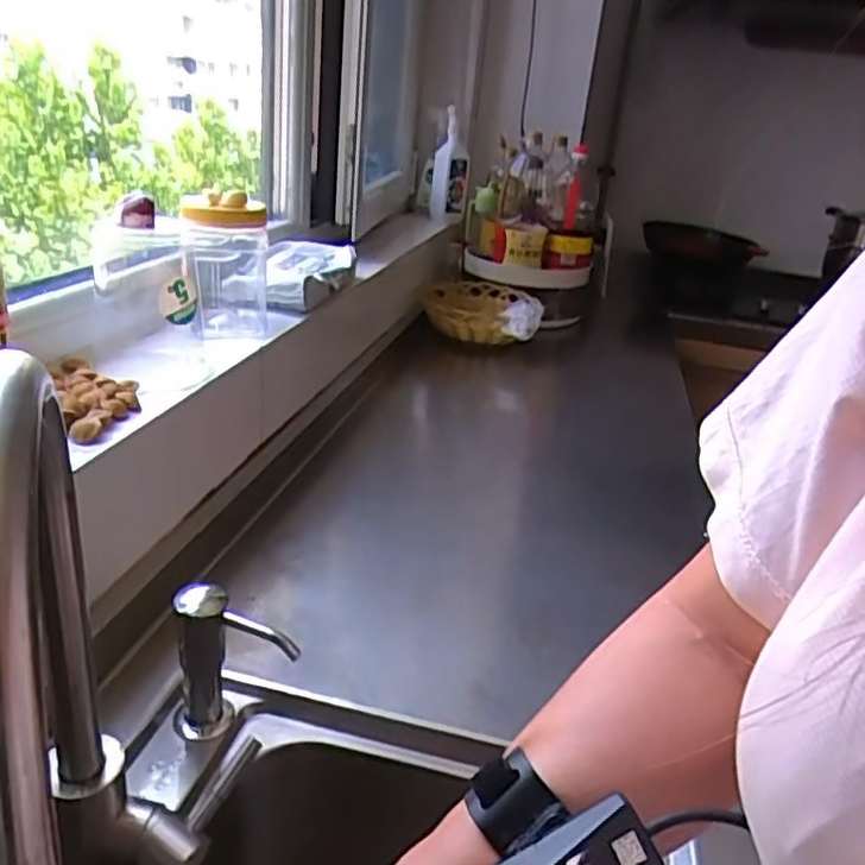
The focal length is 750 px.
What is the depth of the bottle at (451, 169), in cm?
167.5
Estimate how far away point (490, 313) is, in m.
1.42
